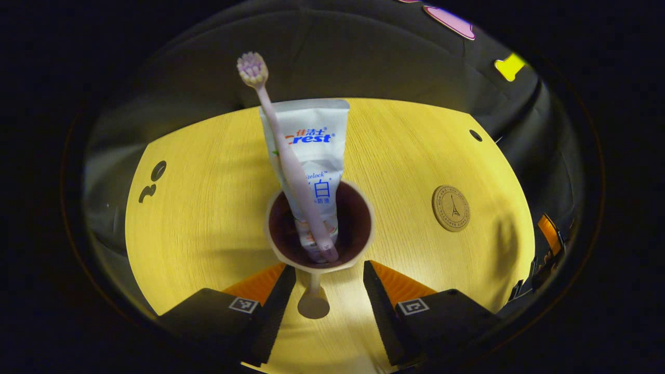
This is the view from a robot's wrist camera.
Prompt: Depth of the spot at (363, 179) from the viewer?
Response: Maybe 0.241 metres.

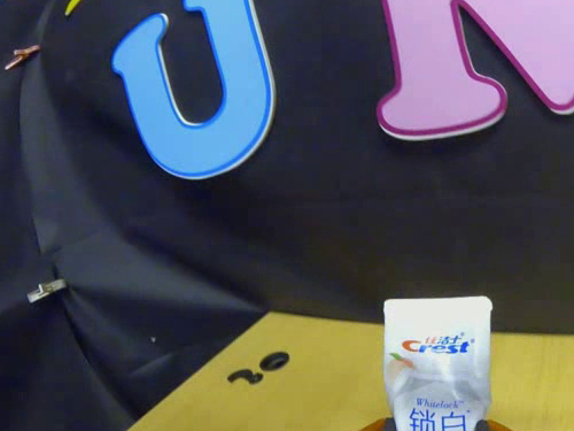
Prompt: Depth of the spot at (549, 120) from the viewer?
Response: Maybe 0.247 metres.

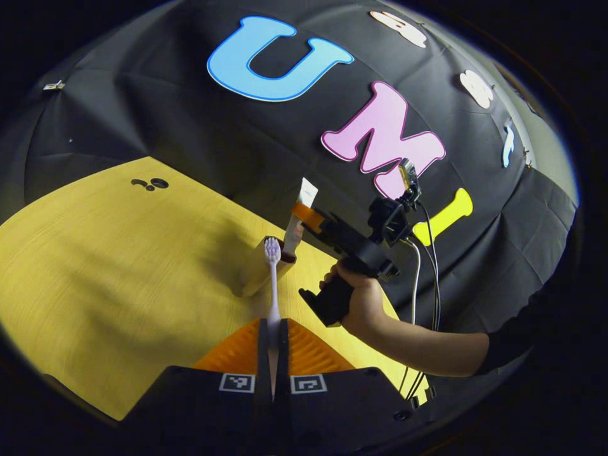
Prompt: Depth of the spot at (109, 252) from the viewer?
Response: Maybe 0.202 metres.

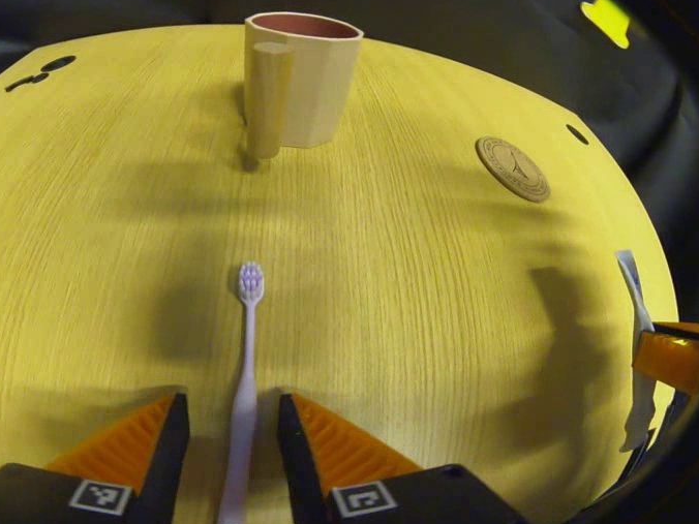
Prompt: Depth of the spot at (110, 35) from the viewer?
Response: Maybe 0.298 metres.

